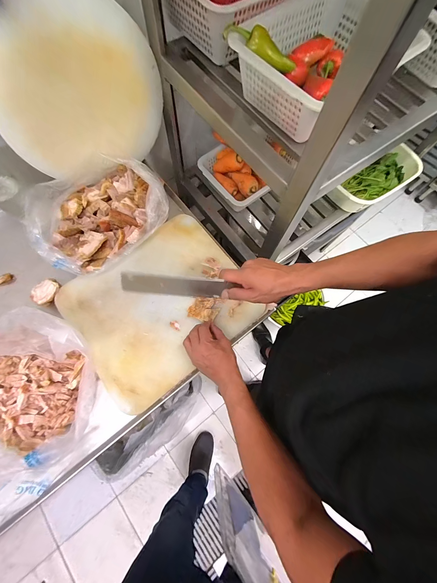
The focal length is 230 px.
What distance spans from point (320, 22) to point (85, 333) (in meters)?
0.83

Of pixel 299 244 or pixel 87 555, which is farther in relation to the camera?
pixel 87 555

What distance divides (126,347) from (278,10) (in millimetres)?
709

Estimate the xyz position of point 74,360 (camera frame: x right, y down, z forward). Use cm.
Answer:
(-31.1, 14.9, 48.8)

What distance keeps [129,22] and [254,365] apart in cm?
135.9

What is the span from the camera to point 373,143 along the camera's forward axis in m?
0.46

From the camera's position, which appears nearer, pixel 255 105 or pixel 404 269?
pixel 404 269

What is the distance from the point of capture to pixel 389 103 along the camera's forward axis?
49.1 centimetres

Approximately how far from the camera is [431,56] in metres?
0.47

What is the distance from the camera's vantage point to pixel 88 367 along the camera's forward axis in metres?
0.44

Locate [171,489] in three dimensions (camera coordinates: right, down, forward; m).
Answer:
(-0.232, 0.979, 1.117)

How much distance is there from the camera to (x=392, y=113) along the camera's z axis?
477 millimetres

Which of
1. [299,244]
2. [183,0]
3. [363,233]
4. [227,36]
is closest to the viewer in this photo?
[227,36]

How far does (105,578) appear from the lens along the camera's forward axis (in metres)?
0.99

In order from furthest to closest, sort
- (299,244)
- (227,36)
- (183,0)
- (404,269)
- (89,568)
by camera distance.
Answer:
(89,568) > (299,244) > (183,0) > (227,36) > (404,269)

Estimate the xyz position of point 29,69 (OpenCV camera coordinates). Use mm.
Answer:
(-359, -420, 428)

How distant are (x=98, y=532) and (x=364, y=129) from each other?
70.89 inches

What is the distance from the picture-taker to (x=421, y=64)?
1.614 feet

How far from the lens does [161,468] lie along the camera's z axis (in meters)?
1.15

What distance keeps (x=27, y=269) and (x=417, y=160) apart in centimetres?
130.3

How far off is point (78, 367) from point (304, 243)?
76.7cm

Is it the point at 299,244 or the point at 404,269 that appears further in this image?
the point at 299,244

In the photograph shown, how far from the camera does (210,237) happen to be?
0.59 metres
